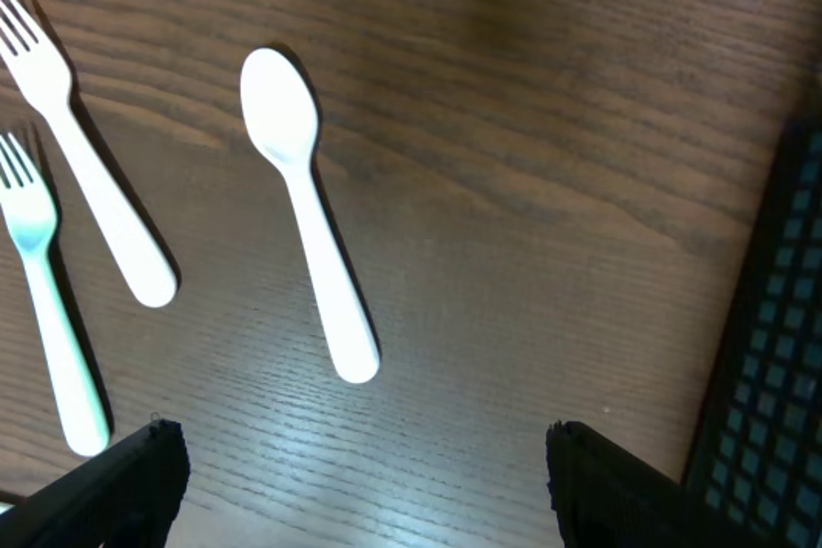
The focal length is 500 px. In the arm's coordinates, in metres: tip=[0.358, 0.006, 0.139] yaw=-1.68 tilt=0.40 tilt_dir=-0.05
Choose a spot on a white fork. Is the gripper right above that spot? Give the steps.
White fork: pixel (26, 48)
Spot straight below the gripper: (366, 325)
Offset right in the image ≈ -0.165 m
Offset up in the image ≈ 0.131 m
Image right, in the arm's axes = (cos(yaw), sin(yaw)) = (cos(-1.68), sin(-1.68)) = (-0.109, -0.994)
Image up, in the arm's axes = (-sin(yaw), cos(yaw)) = (0.994, -0.109)
Move = offset right × image right + offset up × image up = -0.165 × (-0.109, -0.994) + 0.131 × (0.994, -0.109) = (0.148, 0.150) m
Goal = tip + move = (0.358, 0.006) + (0.148, 0.150) = (0.506, 0.156) m
Distance to move = √(0.148² + 0.150²) = 0.211 m
Lined up (within 0.02 m)? 0.211 ≥ 0.02, so no
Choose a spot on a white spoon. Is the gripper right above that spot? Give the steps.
White spoon: pixel (276, 101)
Spot straight below the gripper: (366, 325)
Offset right in the image ≈ -0.043 m
Offset up in the image ≈ 0.104 m
Image right, in the arm's axes = (cos(yaw), sin(yaw)) = (cos(-1.68), sin(-1.68)) = (-0.109, -0.994)
Image up, in the arm's axes = (-sin(yaw), cos(yaw)) = (0.994, -0.109)
Move = offset right × image right + offset up × image up = -0.043 × (-0.109, -0.994) + 0.104 × (0.994, -0.109) = (0.108, 0.031) m
Goal = tip + move = (0.358, 0.006) + (0.108, 0.031) = (0.466, 0.037) m
Distance to move = √(0.108² + 0.031²) = 0.112 m
Lined up (within 0.02 m)? 0.112 ≥ 0.02, so no
